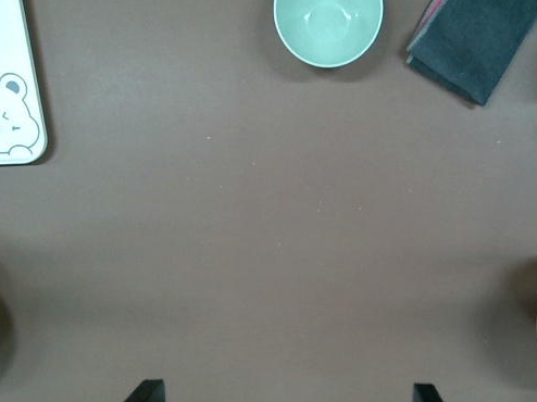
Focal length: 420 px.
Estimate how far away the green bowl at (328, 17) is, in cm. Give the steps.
True span ≈ 12.1 cm
Edge pixels: (275, 22), (381, 22)
Span in pixels = 381 − 275 = 106 px
Depth = focal length × true span ÷ span in pixels = 420 × 12.1 ÷ 106 = 47.9 cm
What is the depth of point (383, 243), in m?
0.568
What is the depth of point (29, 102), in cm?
52.9
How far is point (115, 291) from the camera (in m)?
0.585
